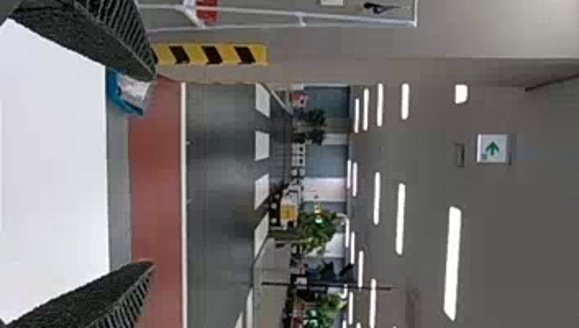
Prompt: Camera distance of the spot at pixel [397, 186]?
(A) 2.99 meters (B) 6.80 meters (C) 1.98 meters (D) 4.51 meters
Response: B

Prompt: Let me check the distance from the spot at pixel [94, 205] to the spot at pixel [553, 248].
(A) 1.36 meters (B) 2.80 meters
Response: B

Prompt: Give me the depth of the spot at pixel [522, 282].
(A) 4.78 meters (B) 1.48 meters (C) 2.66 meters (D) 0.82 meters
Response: C

